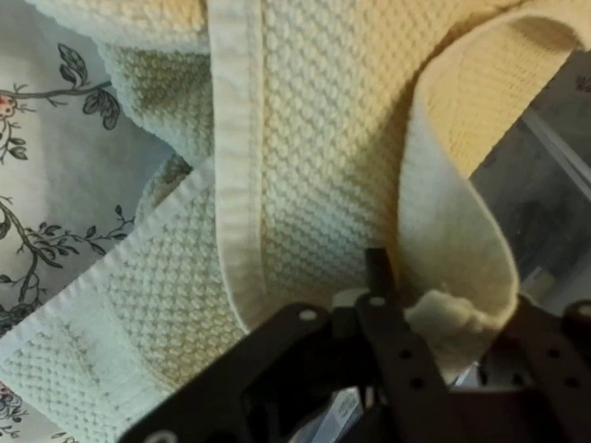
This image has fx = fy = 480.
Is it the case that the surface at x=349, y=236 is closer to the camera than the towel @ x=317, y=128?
no
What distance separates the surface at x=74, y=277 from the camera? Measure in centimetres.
22.1 cm
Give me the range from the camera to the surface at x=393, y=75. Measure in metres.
0.135 m
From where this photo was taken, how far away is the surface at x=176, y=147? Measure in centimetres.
19.8 cm
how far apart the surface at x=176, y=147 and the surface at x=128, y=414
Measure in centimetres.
10.2 cm
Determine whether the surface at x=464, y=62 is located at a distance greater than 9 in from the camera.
no
